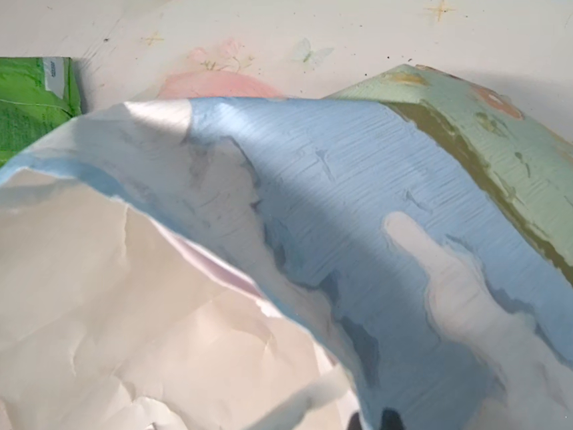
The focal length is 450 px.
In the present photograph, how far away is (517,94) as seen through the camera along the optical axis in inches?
14.43

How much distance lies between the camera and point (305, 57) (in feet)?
1.49

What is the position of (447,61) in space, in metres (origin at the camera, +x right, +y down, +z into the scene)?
(0.155, -0.137, 0.402)

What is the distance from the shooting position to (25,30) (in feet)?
1.96

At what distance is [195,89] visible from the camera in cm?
47.2

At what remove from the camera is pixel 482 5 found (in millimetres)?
421

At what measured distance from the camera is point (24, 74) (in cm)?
45.7

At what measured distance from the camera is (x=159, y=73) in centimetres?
49.7

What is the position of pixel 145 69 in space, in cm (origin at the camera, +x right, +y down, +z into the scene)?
(-14.5, -14.7, 50.6)

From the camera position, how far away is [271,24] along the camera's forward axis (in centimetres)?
49.0

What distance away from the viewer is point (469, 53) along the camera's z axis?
39.8 centimetres
